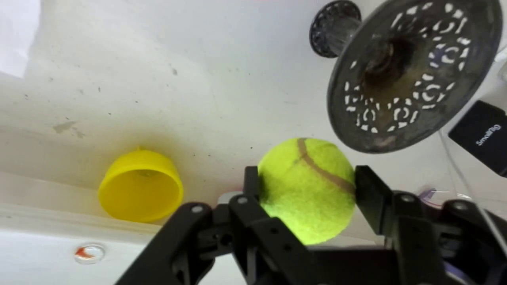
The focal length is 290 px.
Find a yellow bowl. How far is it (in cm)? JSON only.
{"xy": [141, 188], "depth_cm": 23.8}
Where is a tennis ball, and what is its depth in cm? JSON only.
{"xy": [307, 197], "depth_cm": 14.4}
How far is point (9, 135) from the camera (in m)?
0.198
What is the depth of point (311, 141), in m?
0.161
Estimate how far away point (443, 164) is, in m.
0.351
